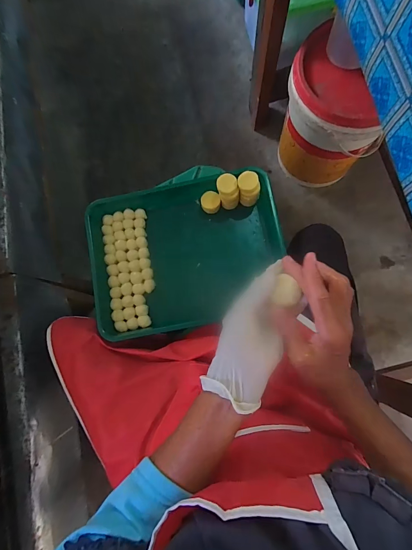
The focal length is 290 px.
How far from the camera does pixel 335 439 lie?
365 millimetres

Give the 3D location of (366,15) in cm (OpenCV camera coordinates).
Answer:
(22.4, -36.1, 40.7)

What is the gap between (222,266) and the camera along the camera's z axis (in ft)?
1.870

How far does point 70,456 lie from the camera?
26.23 inches

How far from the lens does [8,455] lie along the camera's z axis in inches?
21.30

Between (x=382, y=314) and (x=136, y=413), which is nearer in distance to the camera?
(x=136, y=413)

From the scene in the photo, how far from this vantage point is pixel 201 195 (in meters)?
0.585

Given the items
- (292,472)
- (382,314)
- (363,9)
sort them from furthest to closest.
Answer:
1. (382,314)
2. (363,9)
3. (292,472)

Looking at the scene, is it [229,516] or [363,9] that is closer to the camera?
[229,516]

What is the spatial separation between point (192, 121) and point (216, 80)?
0.192 meters

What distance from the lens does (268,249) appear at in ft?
1.820

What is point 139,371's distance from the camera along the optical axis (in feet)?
1.632

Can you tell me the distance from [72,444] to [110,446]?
1.013 feet

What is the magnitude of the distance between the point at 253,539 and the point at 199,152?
1.152 m

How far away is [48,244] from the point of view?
30.31 inches

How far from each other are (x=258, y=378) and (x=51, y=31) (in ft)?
4.980

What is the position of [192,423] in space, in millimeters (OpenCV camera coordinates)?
(-14, 155, 305)

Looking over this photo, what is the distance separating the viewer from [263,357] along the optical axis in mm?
314

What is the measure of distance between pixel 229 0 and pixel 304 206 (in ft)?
2.971

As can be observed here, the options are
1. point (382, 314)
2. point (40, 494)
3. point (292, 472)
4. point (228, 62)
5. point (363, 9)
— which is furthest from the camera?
point (228, 62)

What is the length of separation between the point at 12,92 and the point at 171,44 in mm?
745

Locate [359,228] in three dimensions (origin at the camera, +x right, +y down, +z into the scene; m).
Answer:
(0.539, -0.163, 1.030)
